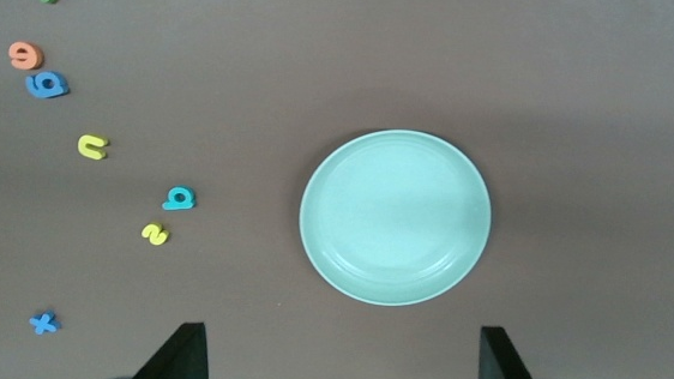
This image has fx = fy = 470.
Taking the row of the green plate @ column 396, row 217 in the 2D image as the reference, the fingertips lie below it.
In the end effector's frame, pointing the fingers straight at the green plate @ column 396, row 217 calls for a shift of 3.3 cm to the right and 3.4 cm down.
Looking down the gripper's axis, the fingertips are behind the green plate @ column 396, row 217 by 33.7 cm.
